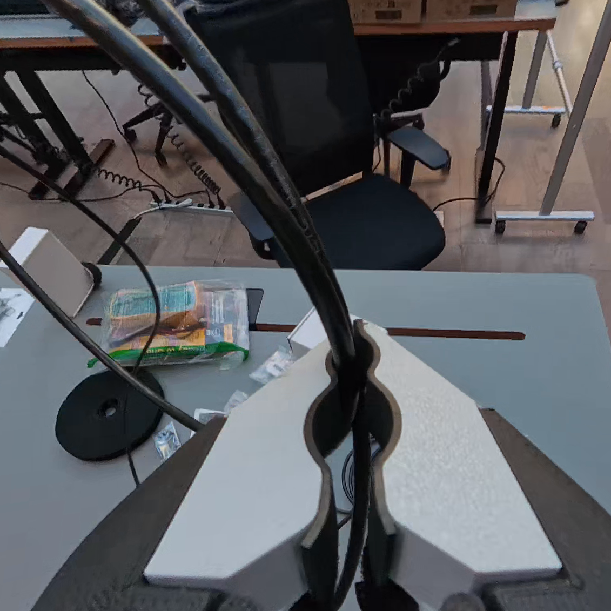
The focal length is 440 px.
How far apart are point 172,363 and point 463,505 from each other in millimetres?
845

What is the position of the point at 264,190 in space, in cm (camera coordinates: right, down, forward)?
(-0.8, -2.3, 9.8)

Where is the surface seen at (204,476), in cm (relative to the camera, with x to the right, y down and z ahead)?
(-1.8, 3.2, 8.0)

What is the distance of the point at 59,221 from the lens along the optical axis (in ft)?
8.562

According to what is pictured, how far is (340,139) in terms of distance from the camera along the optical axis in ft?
4.852

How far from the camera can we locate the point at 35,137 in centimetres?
275.4

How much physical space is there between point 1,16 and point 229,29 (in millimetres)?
1426

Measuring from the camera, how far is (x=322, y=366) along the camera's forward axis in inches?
4.39

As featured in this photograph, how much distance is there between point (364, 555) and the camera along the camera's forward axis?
1.822 feet

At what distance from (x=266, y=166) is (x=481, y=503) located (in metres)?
0.081

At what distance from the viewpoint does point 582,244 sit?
1.886 metres

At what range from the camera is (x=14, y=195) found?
2.836 m

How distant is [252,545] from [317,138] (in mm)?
1491

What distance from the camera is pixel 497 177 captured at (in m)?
2.295

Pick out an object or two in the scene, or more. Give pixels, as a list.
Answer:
- cable [199,35]
